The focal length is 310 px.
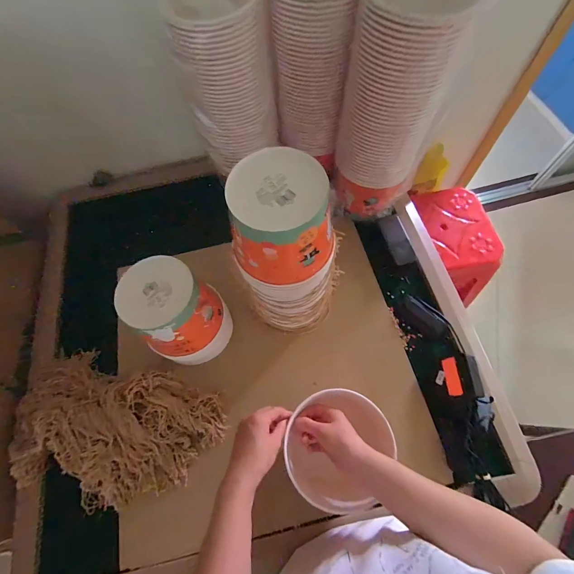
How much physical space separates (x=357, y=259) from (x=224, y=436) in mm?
471

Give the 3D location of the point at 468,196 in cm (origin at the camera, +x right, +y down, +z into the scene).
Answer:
(57.5, -28.5, 97.8)

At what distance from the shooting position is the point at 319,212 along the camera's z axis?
37.6cm

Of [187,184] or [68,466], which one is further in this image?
[187,184]

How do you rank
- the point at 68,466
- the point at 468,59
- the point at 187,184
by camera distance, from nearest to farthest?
the point at 68,466
the point at 187,184
the point at 468,59

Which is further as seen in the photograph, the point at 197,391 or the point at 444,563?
the point at 197,391

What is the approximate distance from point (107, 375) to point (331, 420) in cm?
47.1

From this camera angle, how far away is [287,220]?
370 mm

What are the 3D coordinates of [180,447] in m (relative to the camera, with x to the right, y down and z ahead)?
(-0.195, 0.295, 0.567)

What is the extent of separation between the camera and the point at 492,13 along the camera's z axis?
86.8 cm

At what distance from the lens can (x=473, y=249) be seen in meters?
0.934

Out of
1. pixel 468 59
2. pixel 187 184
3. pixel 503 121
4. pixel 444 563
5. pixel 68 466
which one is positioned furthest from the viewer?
pixel 503 121

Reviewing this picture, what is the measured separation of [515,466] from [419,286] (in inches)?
14.29

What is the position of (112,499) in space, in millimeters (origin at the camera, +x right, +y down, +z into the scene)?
(-310, 376, 548)

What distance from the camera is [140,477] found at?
0.556 m

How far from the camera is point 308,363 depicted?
2.123 feet

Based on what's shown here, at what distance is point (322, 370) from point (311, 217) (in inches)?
14.40

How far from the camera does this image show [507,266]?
158.4 cm

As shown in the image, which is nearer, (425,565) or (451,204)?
(425,565)

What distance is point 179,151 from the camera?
85.6 cm

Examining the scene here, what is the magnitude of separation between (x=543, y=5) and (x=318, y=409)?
3.870 ft

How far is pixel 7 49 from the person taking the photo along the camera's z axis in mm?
600

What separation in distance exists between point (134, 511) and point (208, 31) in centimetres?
80.1
